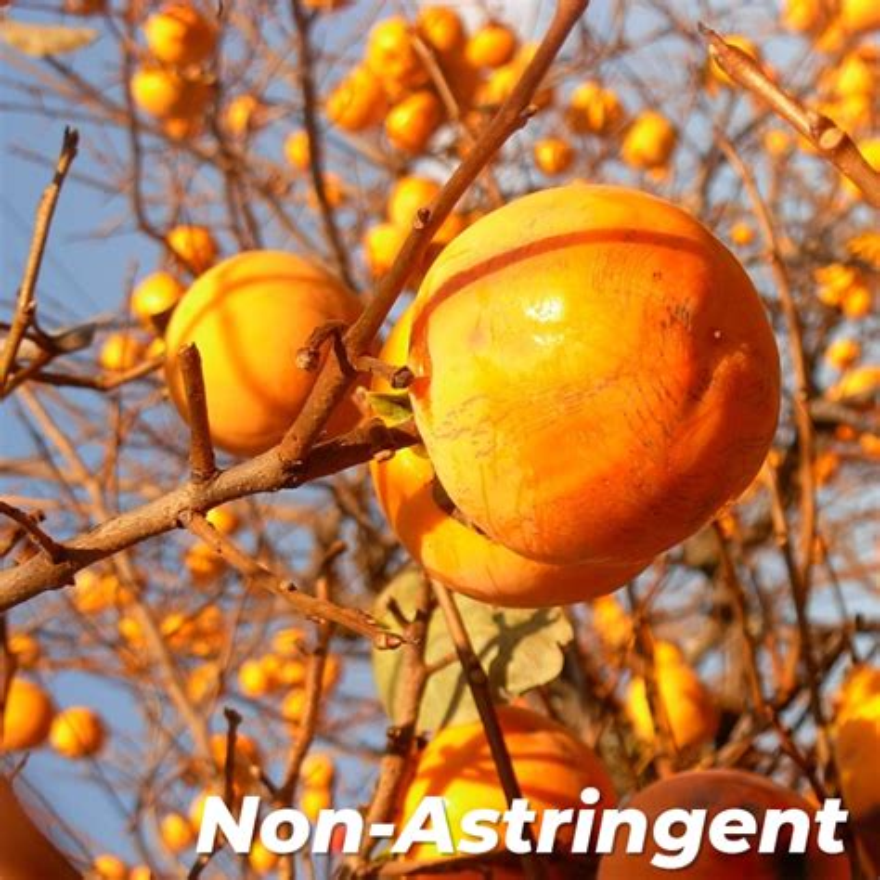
Query: What is the Euclidean distance between the large orange persimmon at column 591, row 374 and the thin twig at column 197, row 416? In cm, please.
Result: It comes to 8.0 cm.
Query: What's the z-distance of the brown branch at column 290, row 587 from the camera? In cm, please.
Result: It's 37.8 cm away.
Query: In this image, which is closer: the large orange persimmon at column 591, row 374 or the green leaf at column 494, row 643?
Result: Looks like the large orange persimmon.
Query: Please tell me the depth of the thin twig at column 197, row 416 as seen from the camera. In cm, please.
Result: It's roughly 39.3 cm from the lens.
